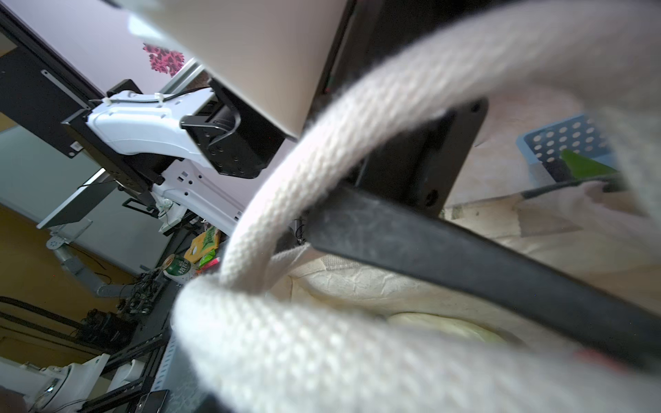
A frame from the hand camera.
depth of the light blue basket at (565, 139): 0.347 m
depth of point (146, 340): 0.692 m
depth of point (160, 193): 0.363 m
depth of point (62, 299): 2.191 m
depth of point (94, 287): 2.319 m
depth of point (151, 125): 0.270 m
